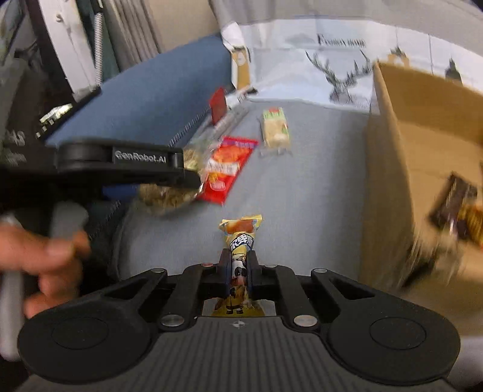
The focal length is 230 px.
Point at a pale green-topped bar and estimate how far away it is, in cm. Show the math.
Location: (275, 128)
Edges: (261, 133), (288, 128)
Span in pixels = sqrt((288 - 261)^2 + (133 - 128)^2) = 27 px
True span ≈ 4.2 cm
Depth = focal length * true span / span in pixels = 230 * 4.2 / 27 = 35.8 cm
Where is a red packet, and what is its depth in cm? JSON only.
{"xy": [226, 166], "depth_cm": 32.2}
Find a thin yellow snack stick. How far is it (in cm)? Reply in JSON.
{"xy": [240, 238], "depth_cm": 14.2}
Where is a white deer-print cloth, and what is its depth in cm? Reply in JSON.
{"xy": [326, 69], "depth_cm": 46.8}
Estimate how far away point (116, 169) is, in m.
0.110
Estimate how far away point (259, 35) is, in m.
0.483
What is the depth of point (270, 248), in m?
0.232
